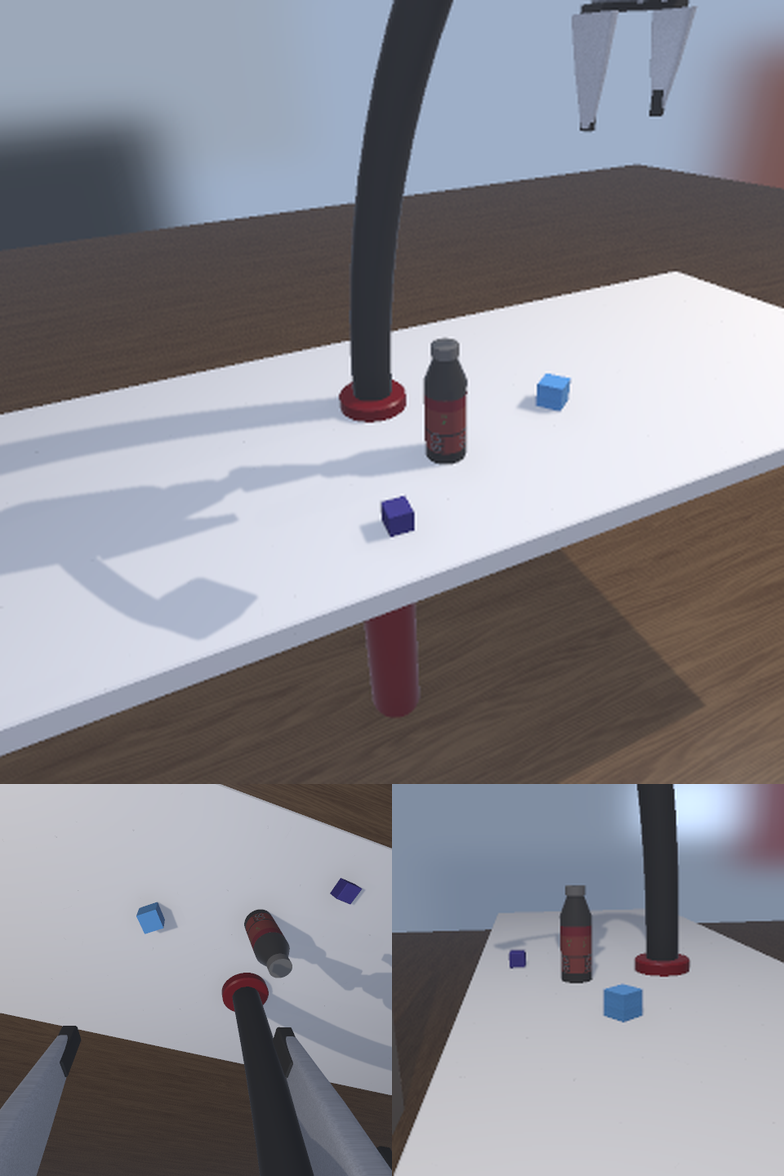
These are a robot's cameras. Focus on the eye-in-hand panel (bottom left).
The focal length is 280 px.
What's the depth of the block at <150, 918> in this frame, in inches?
about 17.1 inches
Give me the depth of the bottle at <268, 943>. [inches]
about 15.1 inches
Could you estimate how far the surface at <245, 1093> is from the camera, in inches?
about 76.1 inches
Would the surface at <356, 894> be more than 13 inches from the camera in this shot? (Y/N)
Y
